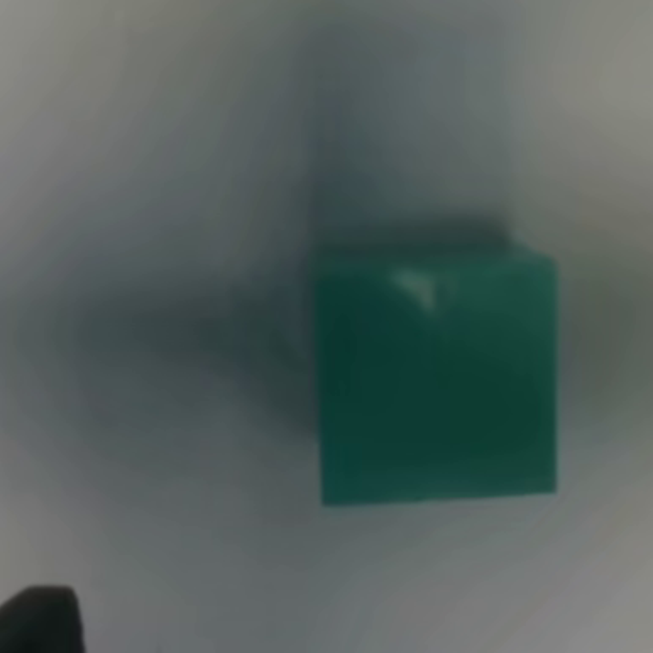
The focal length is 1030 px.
### How much is the width of the teal-green cube, in inches? Leave out the unit.
1.7

### What's the camera's distance to the teal-green cube, in inches? Leave out the unit.
7.2

